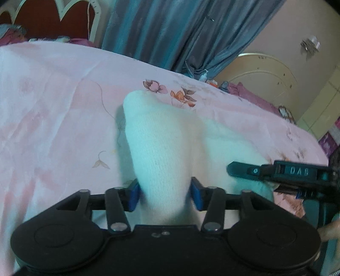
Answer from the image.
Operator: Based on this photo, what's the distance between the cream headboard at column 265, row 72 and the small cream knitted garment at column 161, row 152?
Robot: about 198.6 cm
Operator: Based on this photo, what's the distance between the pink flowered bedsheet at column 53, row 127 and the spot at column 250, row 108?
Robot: about 56.7 cm
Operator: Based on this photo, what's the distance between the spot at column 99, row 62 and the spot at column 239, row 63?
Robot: about 160.3 cm
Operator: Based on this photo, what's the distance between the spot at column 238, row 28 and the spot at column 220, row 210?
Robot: about 167.9 cm
